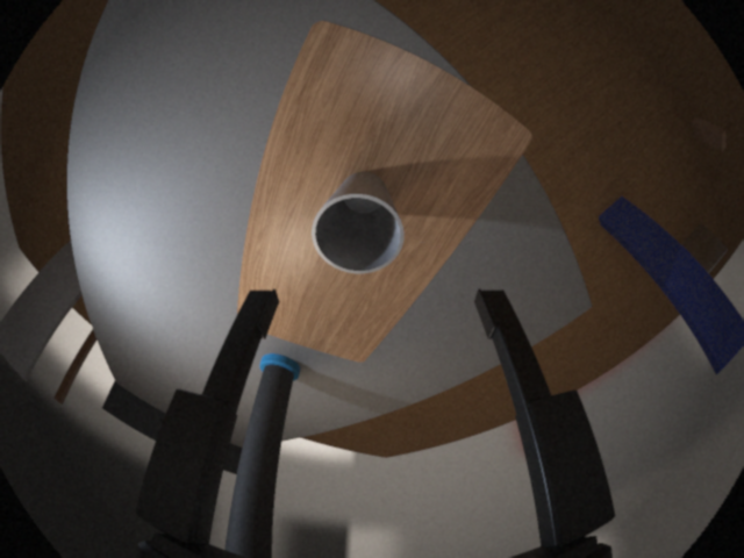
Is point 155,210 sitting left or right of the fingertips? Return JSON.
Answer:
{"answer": "left"}
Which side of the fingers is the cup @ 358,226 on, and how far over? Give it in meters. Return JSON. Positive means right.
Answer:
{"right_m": -0.019}
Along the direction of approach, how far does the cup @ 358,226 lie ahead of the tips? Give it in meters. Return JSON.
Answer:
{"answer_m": 0.153}
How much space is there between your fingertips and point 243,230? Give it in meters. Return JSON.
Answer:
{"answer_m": 0.262}
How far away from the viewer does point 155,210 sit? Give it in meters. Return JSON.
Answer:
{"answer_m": 0.284}
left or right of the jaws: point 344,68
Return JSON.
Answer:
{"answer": "left"}
